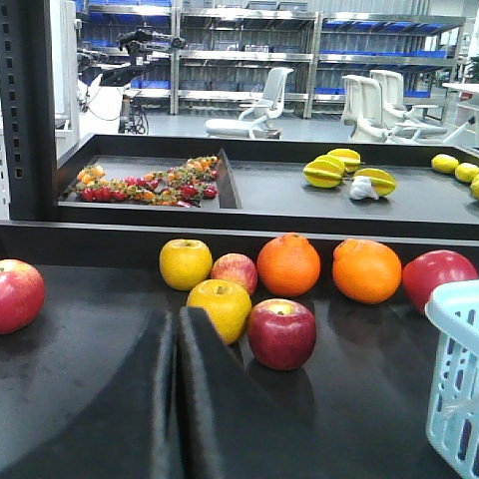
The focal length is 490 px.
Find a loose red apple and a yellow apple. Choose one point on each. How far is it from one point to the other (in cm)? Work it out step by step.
Loose red apple: pixel (280, 333), depth: about 55.4 cm
Yellow apple: pixel (219, 308), depth: about 59.9 cm
Offset in the image plane: about 6.8 cm
Depth offset = 59.9 - 55.4 = 4.5 cm
Distance = sqrt(offset in the image plane^2 + depth offset^2) = sqrt(6.8^2 + 4.5^2) = 8.2 cm
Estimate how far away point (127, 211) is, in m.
0.908
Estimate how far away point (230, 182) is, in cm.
119.6
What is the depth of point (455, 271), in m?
0.668
